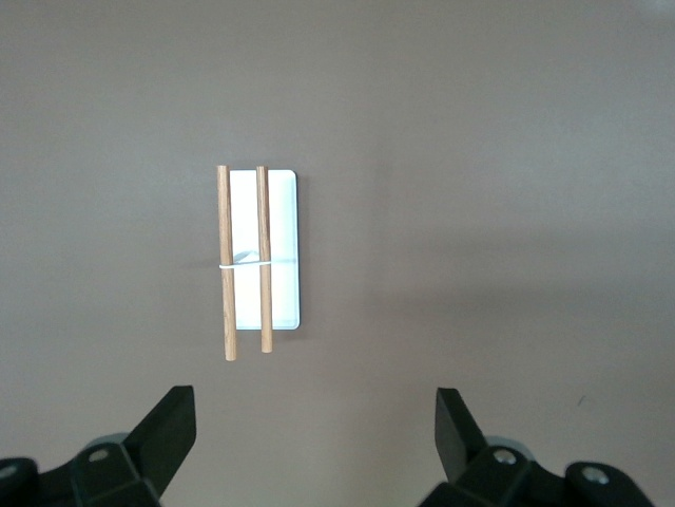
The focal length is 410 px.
From where the picture was taken, the spot at 110,397 is about 0.656 m away.
Judging by eye, the white rack tray at 283,255 is 0.617 m from the camera.
Judging by eye, the spot at 285,274 is 0.621 m from the camera.
The picture puts the spot at 547,370 at a depth of 0.640 m.
The spot at 53,455 appears at a camera distance of 0.670 m.
In this image, the depth of the spot at 47,30 is roughly 0.586 m.
